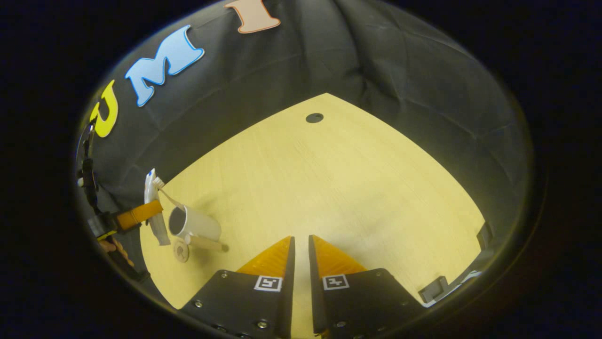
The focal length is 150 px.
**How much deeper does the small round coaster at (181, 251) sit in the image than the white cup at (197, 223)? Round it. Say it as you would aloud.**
Four centimetres

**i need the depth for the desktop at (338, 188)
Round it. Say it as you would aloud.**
Twenty-seven centimetres

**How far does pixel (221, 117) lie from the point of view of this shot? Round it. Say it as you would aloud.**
Forty-five centimetres

